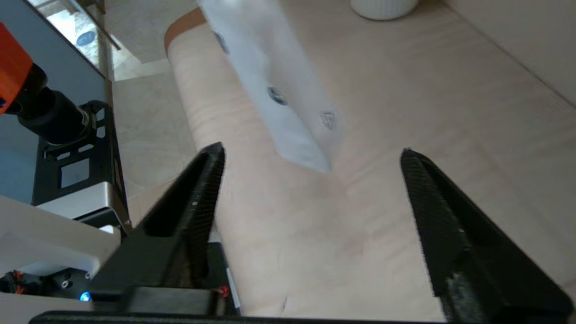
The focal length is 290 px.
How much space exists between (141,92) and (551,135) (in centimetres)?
188.0

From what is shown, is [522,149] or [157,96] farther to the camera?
[157,96]

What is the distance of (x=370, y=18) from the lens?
1.230 feet

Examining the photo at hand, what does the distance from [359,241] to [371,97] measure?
0.521ft

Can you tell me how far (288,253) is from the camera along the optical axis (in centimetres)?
25.3

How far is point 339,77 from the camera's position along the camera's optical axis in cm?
34.1

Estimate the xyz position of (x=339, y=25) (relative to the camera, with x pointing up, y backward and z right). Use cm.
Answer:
(18.3, -38.6, 6.6)

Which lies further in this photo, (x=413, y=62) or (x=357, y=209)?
(x=413, y=62)

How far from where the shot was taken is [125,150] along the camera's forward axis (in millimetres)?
1489

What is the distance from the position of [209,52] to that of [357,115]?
0.23m

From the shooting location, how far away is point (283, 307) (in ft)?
0.78

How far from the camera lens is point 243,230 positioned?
0.886ft

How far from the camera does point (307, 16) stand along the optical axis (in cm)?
41.2

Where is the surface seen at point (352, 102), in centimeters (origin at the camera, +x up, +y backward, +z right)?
(6.6, -31.7, 6.9)

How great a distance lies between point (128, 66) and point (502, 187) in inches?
84.81

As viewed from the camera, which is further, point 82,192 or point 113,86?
point 113,86

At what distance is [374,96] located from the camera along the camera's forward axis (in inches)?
12.46

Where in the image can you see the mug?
(382, 6)
